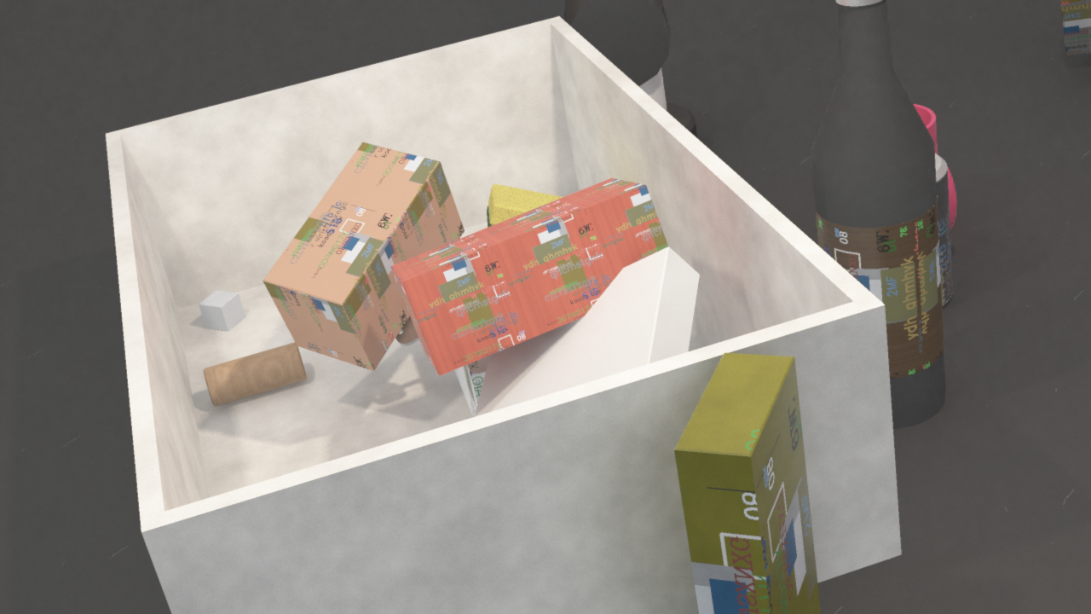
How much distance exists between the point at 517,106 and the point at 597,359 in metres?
0.490

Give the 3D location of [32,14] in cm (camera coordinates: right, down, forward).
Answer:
(-78.4, -44.6, 229.4)

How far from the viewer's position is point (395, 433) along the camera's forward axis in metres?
1.084

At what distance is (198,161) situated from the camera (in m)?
1.269

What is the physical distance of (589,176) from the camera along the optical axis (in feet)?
4.350

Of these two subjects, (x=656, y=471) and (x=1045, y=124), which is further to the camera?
(x=1045, y=124)

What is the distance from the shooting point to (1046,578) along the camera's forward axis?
844mm

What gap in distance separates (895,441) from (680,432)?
0.240 m

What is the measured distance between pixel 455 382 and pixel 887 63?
413 millimetres

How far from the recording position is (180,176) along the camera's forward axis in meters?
1.270

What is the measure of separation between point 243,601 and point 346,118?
61.0 centimetres

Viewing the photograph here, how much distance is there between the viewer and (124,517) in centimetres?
105.4

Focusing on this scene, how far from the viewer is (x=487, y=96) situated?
1.318 m

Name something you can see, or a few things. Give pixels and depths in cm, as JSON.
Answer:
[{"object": "cube", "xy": [222, 310], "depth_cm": 125.6}]

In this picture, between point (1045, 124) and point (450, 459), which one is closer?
point (450, 459)

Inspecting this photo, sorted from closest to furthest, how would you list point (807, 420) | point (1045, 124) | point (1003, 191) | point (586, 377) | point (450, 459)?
point (450, 459) → point (807, 420) → point (586, 377) → point (1003, 191) → point (1045, 124)

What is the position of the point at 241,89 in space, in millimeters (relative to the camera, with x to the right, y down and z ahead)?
(-368, -263, 1819)

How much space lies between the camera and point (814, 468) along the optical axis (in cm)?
83.5
